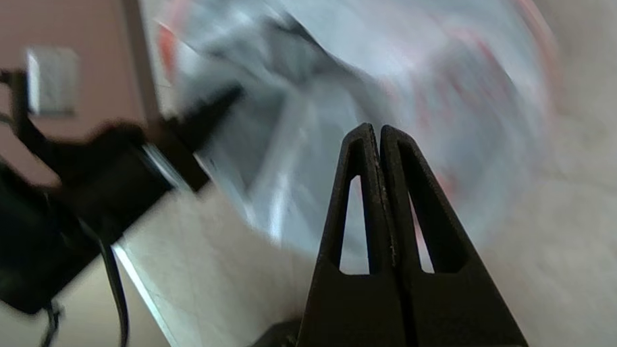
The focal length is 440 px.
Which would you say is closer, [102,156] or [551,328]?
[102,156]

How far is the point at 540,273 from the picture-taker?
578 mm

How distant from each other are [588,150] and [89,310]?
1227mm

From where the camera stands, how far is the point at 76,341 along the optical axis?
3.983 ft

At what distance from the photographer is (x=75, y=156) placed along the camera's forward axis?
1.095 ft

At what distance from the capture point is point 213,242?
979 mm

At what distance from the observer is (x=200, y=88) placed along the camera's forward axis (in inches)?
13.98

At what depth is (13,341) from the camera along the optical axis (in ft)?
3.506

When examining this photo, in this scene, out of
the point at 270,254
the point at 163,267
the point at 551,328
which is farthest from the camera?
the point at 163,267

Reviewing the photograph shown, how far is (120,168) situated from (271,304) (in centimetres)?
68.6

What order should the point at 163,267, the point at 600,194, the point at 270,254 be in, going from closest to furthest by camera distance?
the point at 600,194 < the point at 270,254 < the point at 163,267

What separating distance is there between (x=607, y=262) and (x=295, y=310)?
0.589 meters

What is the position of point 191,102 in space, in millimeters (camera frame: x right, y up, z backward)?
(-93, 57, -357)

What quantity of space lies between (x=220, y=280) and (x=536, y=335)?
672 mm

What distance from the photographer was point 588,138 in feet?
1.548

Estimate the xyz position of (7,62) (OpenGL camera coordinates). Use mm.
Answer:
(-423, 158, -646)

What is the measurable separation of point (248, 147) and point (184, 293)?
88.2cm

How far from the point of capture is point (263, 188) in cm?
37.1

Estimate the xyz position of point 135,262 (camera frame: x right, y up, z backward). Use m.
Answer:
(-0.462, -0.239, -1.229)

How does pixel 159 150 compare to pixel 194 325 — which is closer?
pixel 159 150

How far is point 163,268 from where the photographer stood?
1.153 meters

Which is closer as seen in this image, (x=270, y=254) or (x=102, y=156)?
(x=102, y=156)

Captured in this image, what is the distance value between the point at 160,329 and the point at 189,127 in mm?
1161
